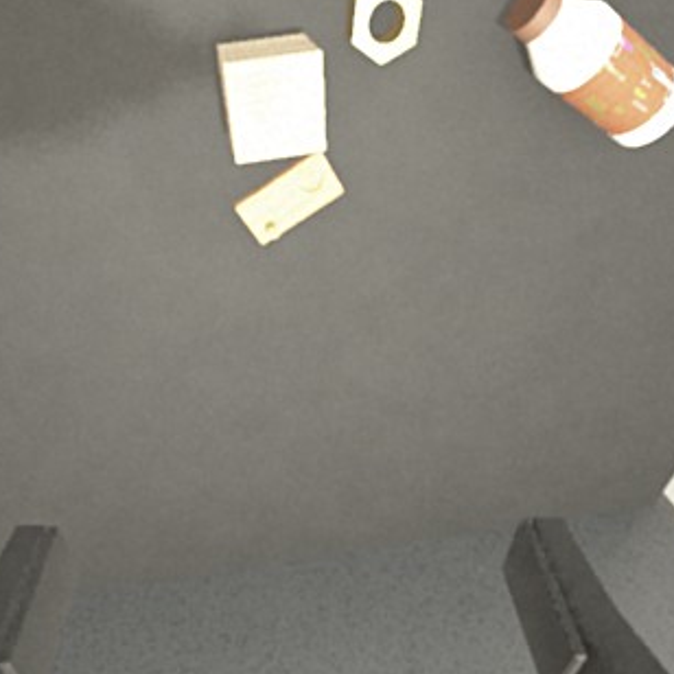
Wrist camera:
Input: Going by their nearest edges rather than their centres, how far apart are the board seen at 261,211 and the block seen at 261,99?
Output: 0.018 metres
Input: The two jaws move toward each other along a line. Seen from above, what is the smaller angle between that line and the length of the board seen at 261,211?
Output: 31 degrees
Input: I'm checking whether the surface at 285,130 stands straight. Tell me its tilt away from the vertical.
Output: 90 degrees
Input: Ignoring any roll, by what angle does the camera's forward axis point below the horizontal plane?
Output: 50 degrees
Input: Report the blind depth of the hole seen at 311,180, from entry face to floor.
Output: 0.005 metres
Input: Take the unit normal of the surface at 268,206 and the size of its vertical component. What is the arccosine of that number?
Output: 0 degrees
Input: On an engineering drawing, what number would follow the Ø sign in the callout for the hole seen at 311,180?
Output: 0.018 metres
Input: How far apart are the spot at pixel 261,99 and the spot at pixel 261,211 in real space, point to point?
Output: 0.099 metres
